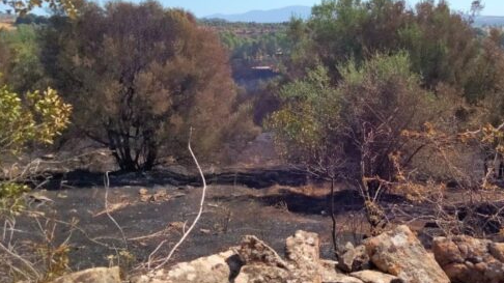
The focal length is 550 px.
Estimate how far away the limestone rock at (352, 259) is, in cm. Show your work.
Opposite edges: (338, 258), (369, 258)
Actual size ~ 24.3 cm
Size in pixels = 369 - 338 = 31 px
Distance = focal length * actual size / size in pixels = 550 * 24.3 / 31 = 431.1 cm
